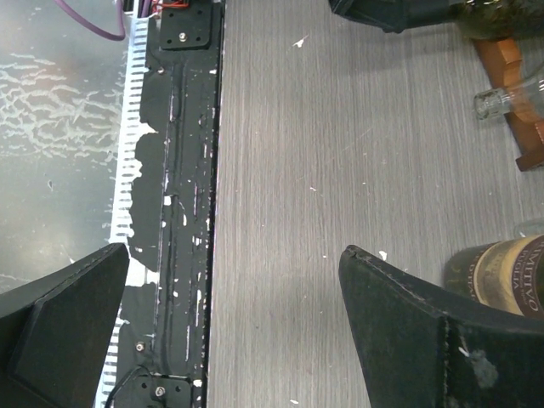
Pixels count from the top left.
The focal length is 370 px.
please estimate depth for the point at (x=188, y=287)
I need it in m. Maybe 0.425 metres.
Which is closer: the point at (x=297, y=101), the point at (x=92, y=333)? The point at (x=92, y=333), by the look of it.
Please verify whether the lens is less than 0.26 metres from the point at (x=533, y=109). no
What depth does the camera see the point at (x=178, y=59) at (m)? Depth: 0.482 metres.
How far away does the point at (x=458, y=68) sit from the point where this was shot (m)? Around 0.447 metres.
